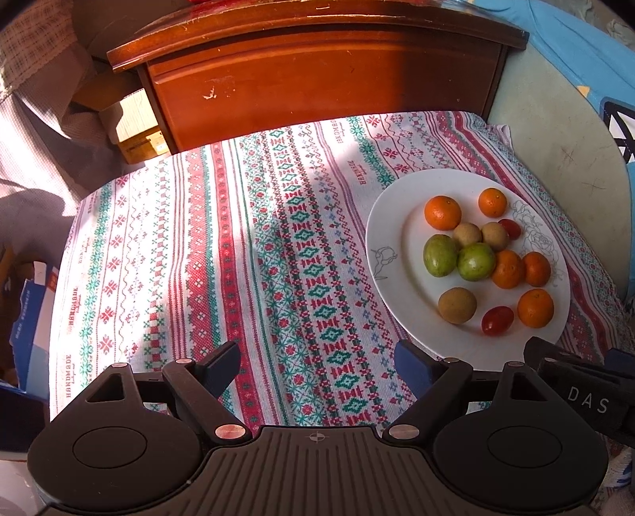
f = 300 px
Input: Give me the range from the camera to the point at (241, 215).
Output: 26.6 centimetres
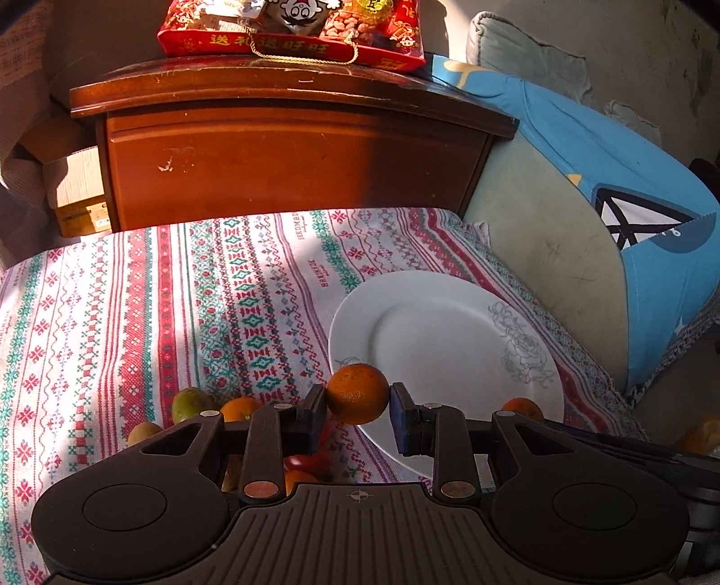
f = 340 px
Input: Give me the range from the camera to the point at (275, 268).
Output: 29.4 centimetres
